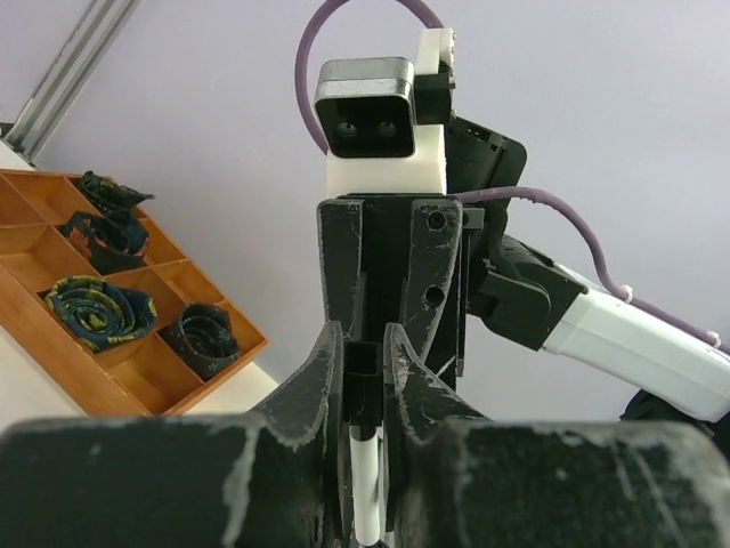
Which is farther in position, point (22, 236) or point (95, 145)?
point (95, 145)

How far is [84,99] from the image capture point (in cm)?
66.8

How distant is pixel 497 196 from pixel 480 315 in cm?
7.7

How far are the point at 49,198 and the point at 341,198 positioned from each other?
54.5 centimetres

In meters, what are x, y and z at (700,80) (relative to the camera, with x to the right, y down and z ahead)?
(0.446, -0.261, 0.597)

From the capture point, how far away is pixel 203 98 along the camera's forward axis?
656mm

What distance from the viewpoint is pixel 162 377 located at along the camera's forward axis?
0.499 m

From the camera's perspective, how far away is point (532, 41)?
0.605 meters

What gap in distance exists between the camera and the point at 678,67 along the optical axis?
59.6 centimetres

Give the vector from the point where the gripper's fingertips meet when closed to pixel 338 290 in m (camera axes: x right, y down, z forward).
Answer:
(-0.013, -0.011, 0.049)

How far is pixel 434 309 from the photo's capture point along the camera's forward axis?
18.9 cm

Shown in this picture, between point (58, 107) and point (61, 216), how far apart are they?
0.665 ft

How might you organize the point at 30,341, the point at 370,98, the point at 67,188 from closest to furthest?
the point at 370,98
the point at 30,341
the point at 67,188

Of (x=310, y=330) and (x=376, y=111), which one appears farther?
(x=310, y=330)

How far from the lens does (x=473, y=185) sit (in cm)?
27.0

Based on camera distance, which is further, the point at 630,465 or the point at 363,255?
the point at 363,255

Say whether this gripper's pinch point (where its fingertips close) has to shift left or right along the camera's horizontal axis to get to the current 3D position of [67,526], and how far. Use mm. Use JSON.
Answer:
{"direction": "left", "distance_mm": 18}

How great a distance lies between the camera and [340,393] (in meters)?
0.089

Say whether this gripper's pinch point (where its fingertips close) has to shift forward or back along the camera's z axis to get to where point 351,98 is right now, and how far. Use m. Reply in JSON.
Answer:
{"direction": "forward", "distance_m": 0.035}

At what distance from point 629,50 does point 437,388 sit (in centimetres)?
69.0

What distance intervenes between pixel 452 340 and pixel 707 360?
25.4 cm

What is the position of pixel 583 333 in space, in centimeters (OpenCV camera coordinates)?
(15.2, 4.4, 31.9)

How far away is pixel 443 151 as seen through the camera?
215mm

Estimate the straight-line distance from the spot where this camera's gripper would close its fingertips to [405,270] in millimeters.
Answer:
60

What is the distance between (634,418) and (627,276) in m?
0.326

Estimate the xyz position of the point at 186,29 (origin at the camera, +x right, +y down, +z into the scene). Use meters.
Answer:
(-0.267, -0.351, 0.633)

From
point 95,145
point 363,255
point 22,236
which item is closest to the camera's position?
point 363,255
